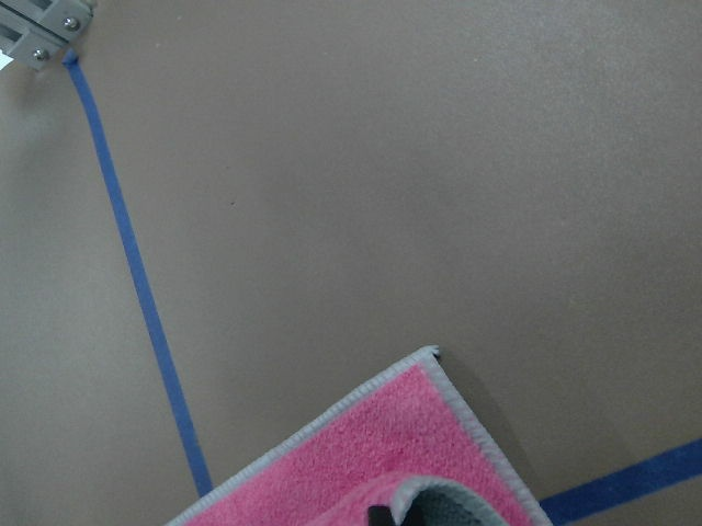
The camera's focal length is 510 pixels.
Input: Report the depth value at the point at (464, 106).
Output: 0.222 m
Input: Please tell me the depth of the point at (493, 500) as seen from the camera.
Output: 0.190 m
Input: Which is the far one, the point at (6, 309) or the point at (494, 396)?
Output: The point at (6, 309)
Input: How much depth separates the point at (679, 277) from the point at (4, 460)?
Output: 0.147 m
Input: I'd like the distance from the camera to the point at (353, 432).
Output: 0.220 m
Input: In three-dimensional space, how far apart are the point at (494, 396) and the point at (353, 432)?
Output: 0.063 m
